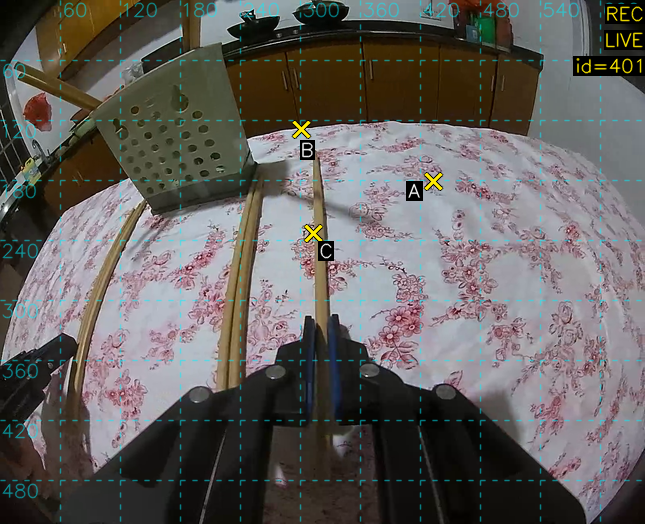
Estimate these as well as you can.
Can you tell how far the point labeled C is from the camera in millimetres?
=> 179
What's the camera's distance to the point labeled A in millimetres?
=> 204
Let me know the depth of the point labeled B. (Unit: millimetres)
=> 301
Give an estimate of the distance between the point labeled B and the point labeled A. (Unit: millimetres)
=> 194
